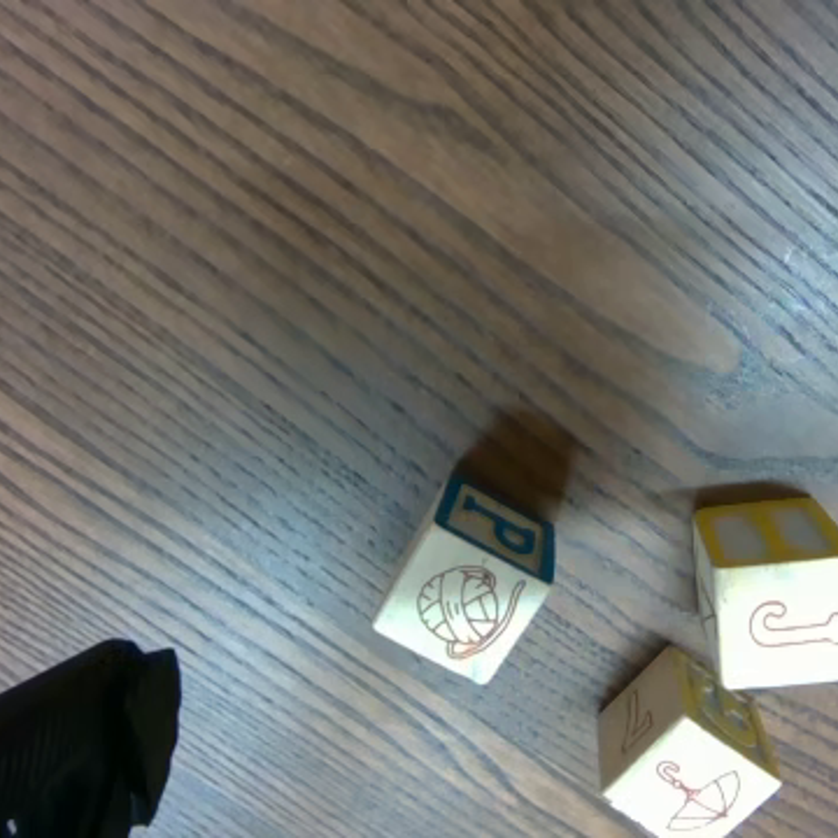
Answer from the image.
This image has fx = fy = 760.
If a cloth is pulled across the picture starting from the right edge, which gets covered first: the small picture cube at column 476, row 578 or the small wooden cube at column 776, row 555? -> the small wooden cube
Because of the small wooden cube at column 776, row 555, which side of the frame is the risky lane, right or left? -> right
